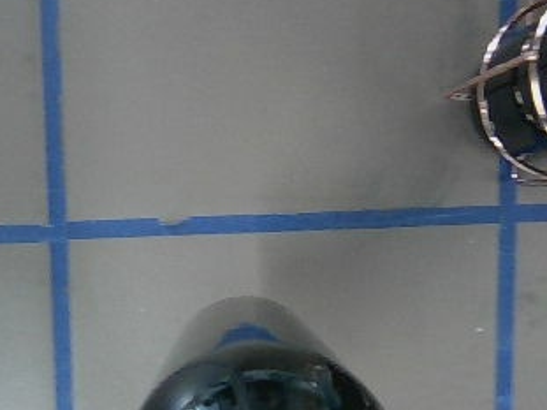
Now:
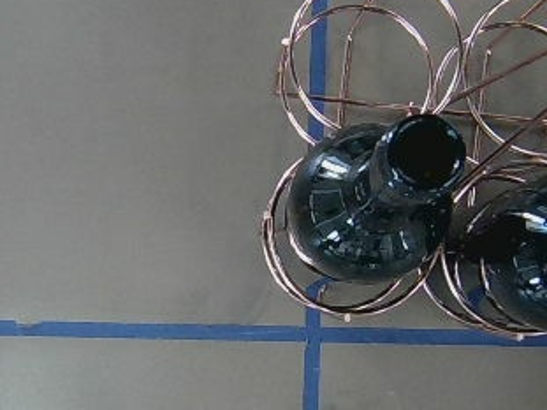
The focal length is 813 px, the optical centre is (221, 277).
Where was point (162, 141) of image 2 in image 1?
out of view
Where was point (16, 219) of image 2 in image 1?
[152, 95]
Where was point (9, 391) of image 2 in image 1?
[155, 301]
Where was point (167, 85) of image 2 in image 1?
out of view
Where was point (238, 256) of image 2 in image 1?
[418, 126]
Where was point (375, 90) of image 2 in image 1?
out of view
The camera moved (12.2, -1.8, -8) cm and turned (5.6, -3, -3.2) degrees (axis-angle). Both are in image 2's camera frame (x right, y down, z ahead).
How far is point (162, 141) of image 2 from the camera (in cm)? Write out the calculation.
Same point in image 1: out of view, so can't triangulate
Depth by eye ≈ 51.9 cm
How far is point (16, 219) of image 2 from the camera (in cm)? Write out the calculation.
Same point in image 1: (152, 95)
Lens distortion: small
Without the rotation = (152, 95) rotated by (-5.6, 3, 3.2) degrees = (203, 175)
Shift in x = 203 − 16 = 187 px
Pixels from centre = 203 − 221 = -18 px
Depth = (focal length × move right − pixels from centre × move ahead) ÷ shift = (813 × 12.2 − (-18) × (-8)) ÷ 187 = (9918.6 − 144) ÷ 187 = 9774.6 ÷ 187 = 52.3 cm
